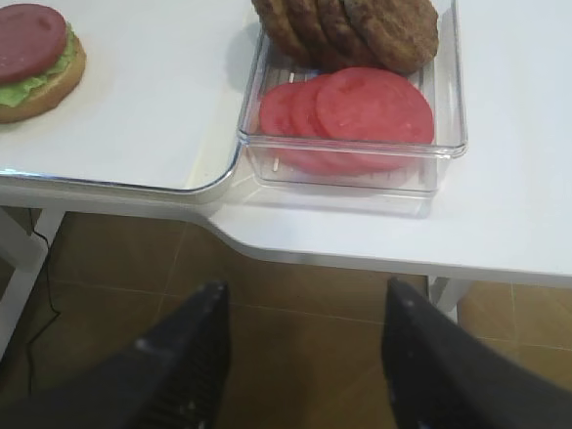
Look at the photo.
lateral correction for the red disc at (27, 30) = Left
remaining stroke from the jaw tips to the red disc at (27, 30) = 28 centimetres
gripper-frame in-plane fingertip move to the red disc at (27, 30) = Left 21 centimetres, then up 7 centimetres
